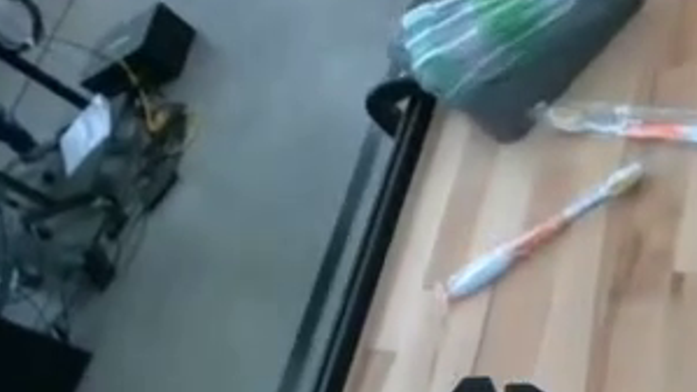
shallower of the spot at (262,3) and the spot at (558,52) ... The spot at (558,52)
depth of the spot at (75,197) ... 3.28 m
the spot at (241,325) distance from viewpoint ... 2.31 m
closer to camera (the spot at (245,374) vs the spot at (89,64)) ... The spot at (245,374)
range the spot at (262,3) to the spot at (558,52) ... 2.83 m
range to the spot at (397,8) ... 2.59 m
